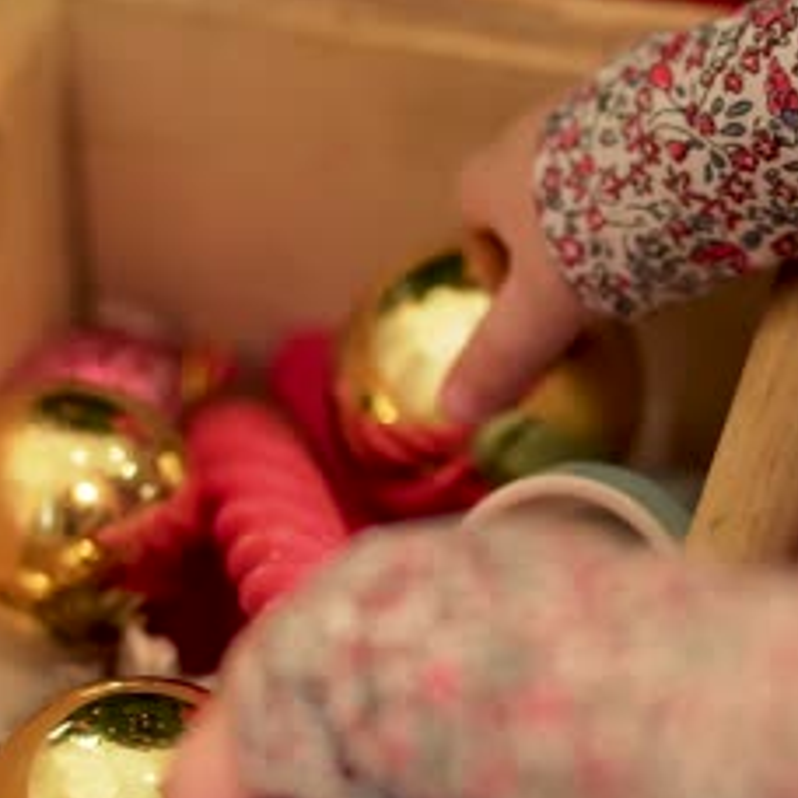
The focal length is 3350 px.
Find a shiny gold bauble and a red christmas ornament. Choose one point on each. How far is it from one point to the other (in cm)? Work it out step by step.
Shiny gold bauble: at (435, 341), depth ≈ 71.8 cm
Red christmas ornament: at (264, 502), depth ≈ 71.9 cm
Difference across the image ≈ 5.0 cm
Depth difference = 71.9 - 71.8 = 0.1 cm
Straight-line distance = √(difference across the image² + depth difference²) = √(5.0² + 0.1²) = 5.0 cm
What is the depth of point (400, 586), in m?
0.535
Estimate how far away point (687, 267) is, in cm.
66.6
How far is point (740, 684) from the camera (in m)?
0.508
